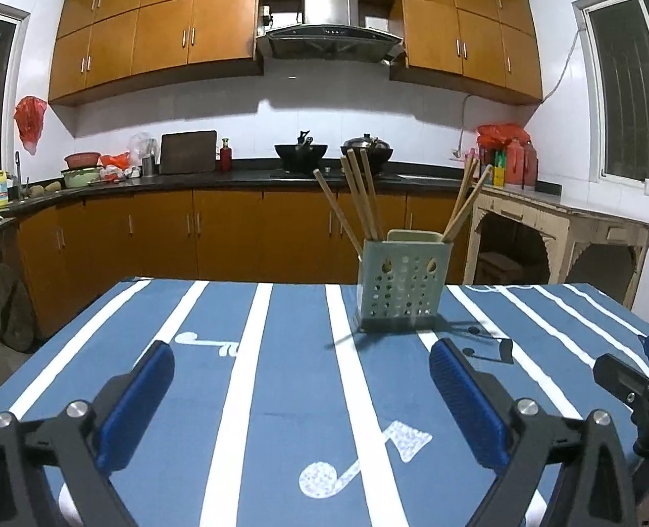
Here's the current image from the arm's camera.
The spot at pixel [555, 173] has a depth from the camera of 168.5 centimetres.
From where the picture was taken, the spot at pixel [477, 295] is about 60.7 centimetres away.
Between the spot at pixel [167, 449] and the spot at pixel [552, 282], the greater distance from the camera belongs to the spot at pixel [552, 282].
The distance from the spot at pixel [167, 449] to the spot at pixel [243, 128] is 209.7 centimetres.
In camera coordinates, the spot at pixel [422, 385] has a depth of 34.7 centimetres.
